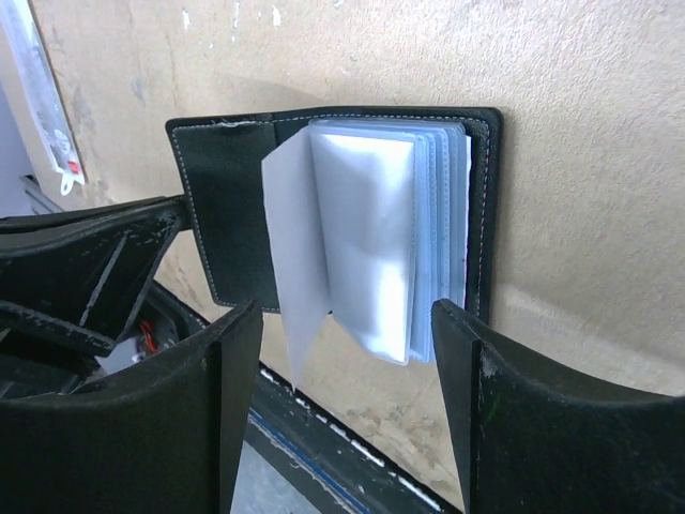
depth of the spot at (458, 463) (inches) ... 4.7
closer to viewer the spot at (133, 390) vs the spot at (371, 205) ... spot at (133, 390)
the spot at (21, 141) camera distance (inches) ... 22.0
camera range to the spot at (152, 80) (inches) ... 10.4
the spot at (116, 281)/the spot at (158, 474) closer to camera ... spot at (158, 474)
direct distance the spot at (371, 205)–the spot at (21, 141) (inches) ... 24.4
